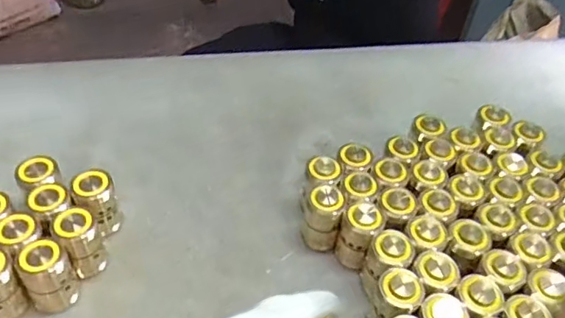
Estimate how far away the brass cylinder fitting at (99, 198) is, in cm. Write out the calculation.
Edge pixels: (87, 170), (105, 236)
Real size ≈ 6.8 cm
Size in the image = √((105 - 87)² + (236 - 170)²) = 68 px
Focal length ≈ 510 px
Depth = focal length · real size / size in the image = 510 · 6.8 / 68 = 51.0 cm
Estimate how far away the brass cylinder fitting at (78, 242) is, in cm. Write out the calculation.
Edge pixels: (61, 211), (101, 271)
Real size ≈ 6.6 cm
Size in the image = √((101 - 61)² + (271 - 211)²) = 72 px
Depth = focal length · real size / size in the image = 510 · 6.6 / 72 = 46.8 cm
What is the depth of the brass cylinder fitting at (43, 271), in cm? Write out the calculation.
Edge pixels: (31, 242), (65, 310)
Real size ≈ 6.5 cm
Size in the image = √((65 - 31)² + (310 - 242)²) = 76 px
Depth = focal length · real size / size in the image = 510 · 6.5 / 76 = 43.6 cm
